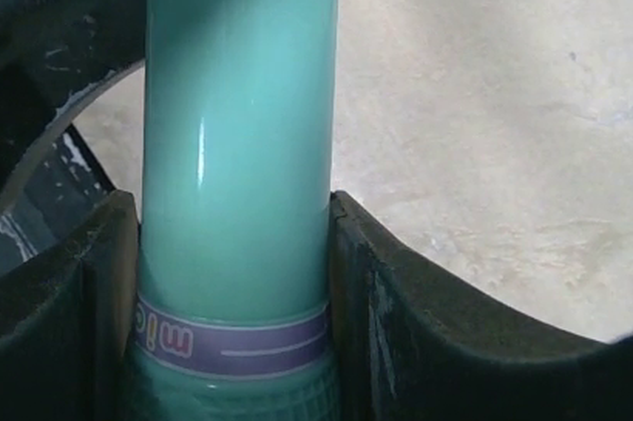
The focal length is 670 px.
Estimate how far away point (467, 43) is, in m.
0.30
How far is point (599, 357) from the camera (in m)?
0.04
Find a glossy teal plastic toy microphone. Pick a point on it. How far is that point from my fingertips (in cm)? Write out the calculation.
Where the fingertips would meet: pixel (230, 202), depth: about 15.0 cm
Glossy teal plastic toy microphone: pixel (227, 384), depth: about 10.9 cm
Forward = object depth - fingertip depth = 10.9 - 15.0 = -4.1 cm
Right of the fingertips: about 0.0 cm
Down from the fingertips: about 2.5 cm
Distance = sqrt(forward^2 + right^2 + down^2) = sqrt((-4.1)^2 + 0.0^2 + 2.5^2) = 4.8 cm
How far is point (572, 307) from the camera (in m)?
0.32
